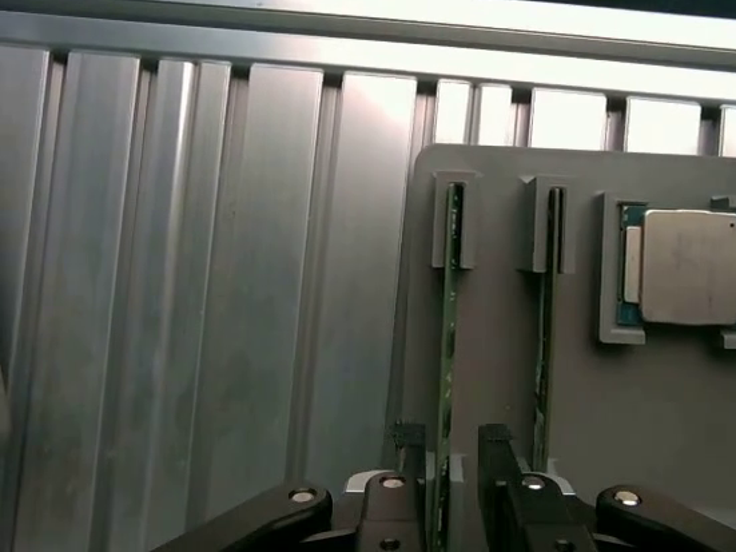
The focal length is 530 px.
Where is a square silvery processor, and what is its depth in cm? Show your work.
Position in the image: (692, 247)
Edge pixels: (690, 324), (693, 210)
Span in the image = √((693 − 690)² + (324 − 210)²) = 114 px
Actual span ≈ 4.2 cm
Depth = focal length × actual span / span in the image = 530 × 4.2 / 114 = 19.5 cm
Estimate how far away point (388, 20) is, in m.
0.223
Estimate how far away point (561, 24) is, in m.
0.222
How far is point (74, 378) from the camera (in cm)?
21.9
